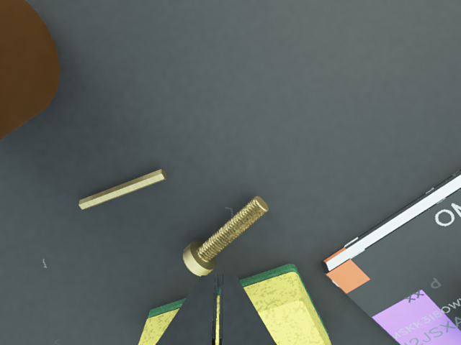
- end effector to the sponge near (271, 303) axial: 1.5 inches
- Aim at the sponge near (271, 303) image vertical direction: down
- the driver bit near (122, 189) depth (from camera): 6.4 inches
